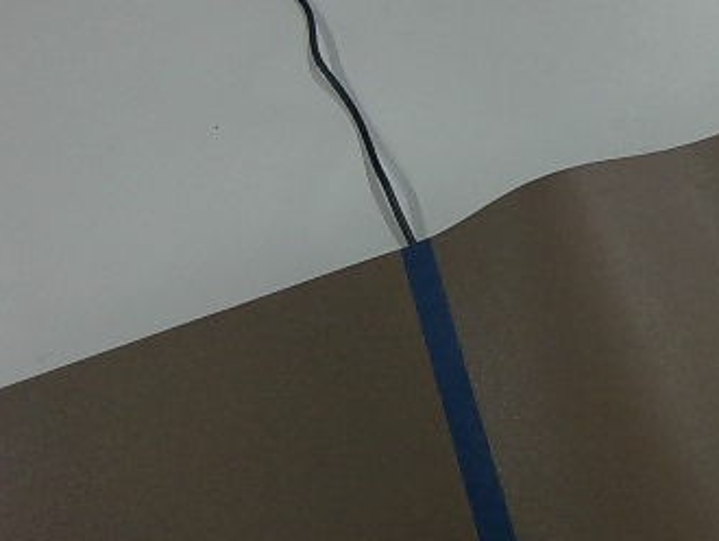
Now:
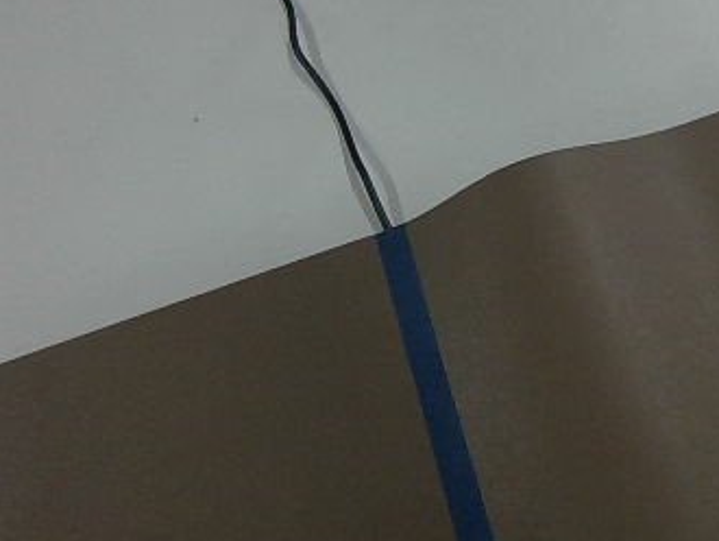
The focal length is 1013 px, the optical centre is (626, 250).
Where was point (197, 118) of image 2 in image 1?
[217, 126]
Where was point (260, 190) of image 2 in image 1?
[281, 199]
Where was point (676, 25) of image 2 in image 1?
[698, 30]
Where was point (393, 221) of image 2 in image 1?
[416, 235]
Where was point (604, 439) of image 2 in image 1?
[633, 459]
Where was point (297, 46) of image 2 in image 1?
[317, 54]
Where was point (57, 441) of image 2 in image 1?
[83, 458]
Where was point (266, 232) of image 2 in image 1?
[288, 241]
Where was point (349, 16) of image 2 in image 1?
[369, 22]
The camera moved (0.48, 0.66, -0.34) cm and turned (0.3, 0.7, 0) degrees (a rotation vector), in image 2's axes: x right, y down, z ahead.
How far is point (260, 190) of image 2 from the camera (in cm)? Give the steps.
In image 1: (281, 199)
Lens distortion: small
With the camera's turn undone = (281, 199) rotated by (-0.3, -0.7, 0) degrees = (267, 204)
Shift in y = 204 − 190 = 14 px
Pixels from centre = 204 − 250 = -46 px
Depth = (focal length × move down − pixels from centre × move ahead) ÷ shift = (1013 × 0.66 − (-46) × (-0.34)) ÷ 14 = (668.58 − 15.64) ÷ 14 = 652.94 ÷ 14 = 46.6 cm
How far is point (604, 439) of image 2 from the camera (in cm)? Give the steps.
In image 1: (633, 459)
Lens distortion: small
With the camera's turn undone = (633, 459) rotated by (-0.3, -0.7, 0) degrees = (621, 465)
Shift in y = 465 − 439 = 26 px
Pixels from centre = 465 − 250 = 215 px
Depth = (focal length × move down − pixels from centre × move ahead) ÷ shift = (1013 × 0.66 − 215 × (-0.34)) ÷ 26 = (668.58 − (-73.1)) ÷ 26 = 741.68 ÷ 26 = 28.5 cm
